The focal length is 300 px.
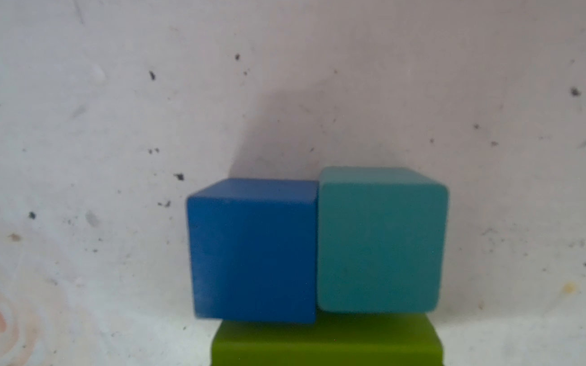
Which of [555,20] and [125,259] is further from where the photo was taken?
[125,259]

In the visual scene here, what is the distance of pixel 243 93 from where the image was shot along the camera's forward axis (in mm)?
96

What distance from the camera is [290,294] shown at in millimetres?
71

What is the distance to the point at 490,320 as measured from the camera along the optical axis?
0.098m

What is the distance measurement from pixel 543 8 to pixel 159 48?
11.2 centimetres

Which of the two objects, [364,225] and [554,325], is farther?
[554,325]

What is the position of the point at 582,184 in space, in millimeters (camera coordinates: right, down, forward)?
(94, 0, 88)

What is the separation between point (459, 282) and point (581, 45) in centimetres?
7.7

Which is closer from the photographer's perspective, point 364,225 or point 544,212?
point 364,225

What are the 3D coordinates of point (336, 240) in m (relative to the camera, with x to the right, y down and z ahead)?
(0.010, 0.013, 0.068)

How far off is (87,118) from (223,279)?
0.068 m

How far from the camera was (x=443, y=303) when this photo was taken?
0.099m

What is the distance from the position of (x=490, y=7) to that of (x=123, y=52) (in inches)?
4.23

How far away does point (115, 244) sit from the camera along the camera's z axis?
4.27 inches

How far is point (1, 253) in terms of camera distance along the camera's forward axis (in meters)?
0.114

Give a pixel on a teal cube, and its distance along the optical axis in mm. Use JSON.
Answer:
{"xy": [382, 239], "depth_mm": 67}

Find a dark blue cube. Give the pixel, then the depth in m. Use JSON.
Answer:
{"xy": [253, 249], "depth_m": 0.071}

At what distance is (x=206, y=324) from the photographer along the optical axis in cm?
11.0

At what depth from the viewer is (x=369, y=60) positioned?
0.296 ft
